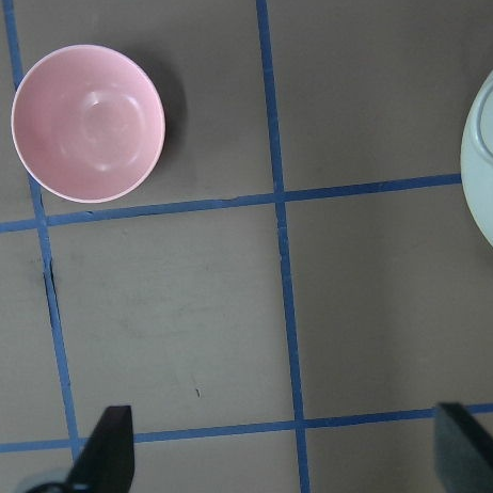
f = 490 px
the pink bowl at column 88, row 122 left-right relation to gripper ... Left.
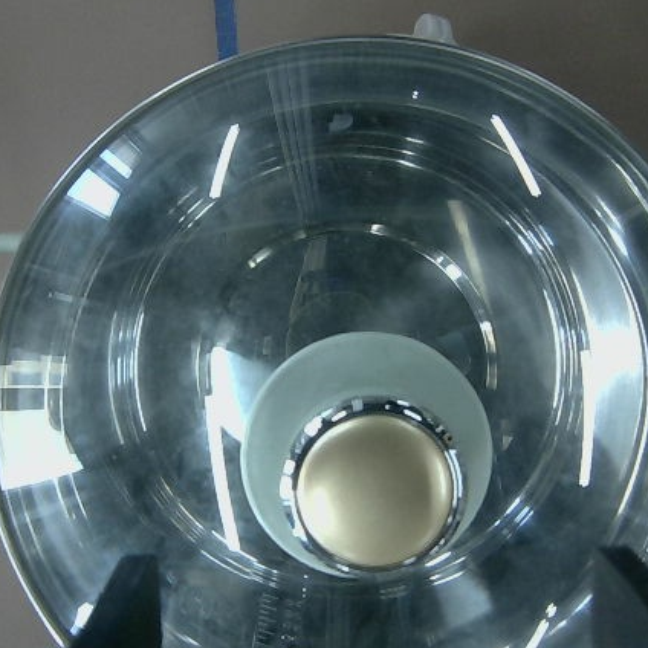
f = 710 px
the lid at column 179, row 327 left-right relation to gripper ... Left.
